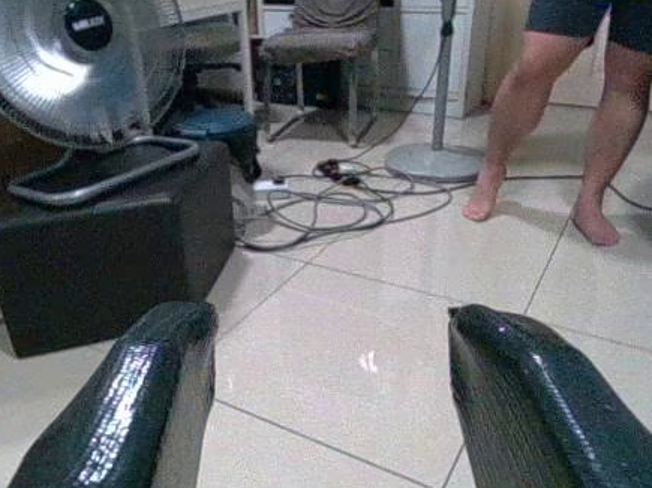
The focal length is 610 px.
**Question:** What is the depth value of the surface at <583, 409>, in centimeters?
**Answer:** The depth is 6.7 centimeters.

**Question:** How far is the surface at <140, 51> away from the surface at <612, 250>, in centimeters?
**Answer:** Roughly 123.1 centimeters.

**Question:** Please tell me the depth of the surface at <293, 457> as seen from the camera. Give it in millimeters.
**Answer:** Looks like 999 millimeters.

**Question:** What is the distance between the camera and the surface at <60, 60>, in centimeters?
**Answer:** The depth is 114.9 centimeters.

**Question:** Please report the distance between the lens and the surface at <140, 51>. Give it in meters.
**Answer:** I'd say 1.254 meters.

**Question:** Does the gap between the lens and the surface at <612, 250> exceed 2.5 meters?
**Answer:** No

